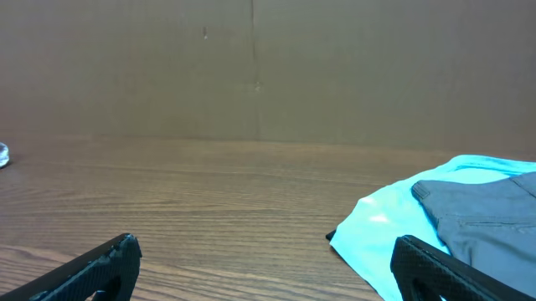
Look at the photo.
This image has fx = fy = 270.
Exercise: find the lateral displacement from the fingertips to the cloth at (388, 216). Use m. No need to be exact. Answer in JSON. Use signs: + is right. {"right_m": 0.17}
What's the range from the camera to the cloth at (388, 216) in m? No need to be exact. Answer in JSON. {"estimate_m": 0.37}
